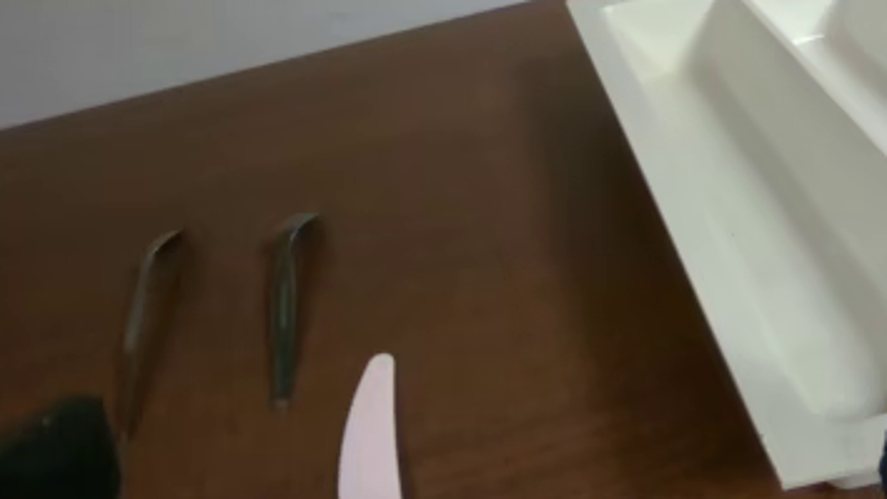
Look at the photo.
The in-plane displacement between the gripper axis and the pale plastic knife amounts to 0.050 m to the left and 0.161 m down.
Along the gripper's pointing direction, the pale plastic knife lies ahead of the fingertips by 0.139 m.
